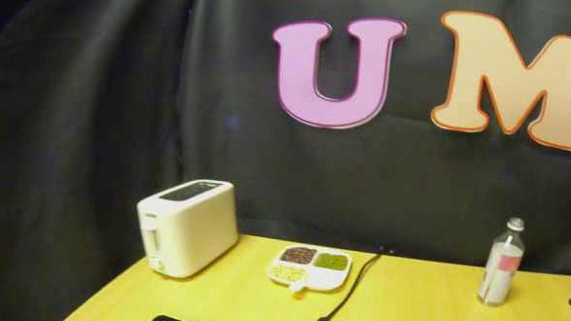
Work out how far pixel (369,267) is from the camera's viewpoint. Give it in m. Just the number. 0.58
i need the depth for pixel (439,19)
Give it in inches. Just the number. 21
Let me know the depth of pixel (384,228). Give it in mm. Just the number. 653
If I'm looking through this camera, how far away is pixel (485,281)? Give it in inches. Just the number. 17
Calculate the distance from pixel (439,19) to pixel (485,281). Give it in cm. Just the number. 59
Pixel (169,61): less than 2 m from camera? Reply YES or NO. YES
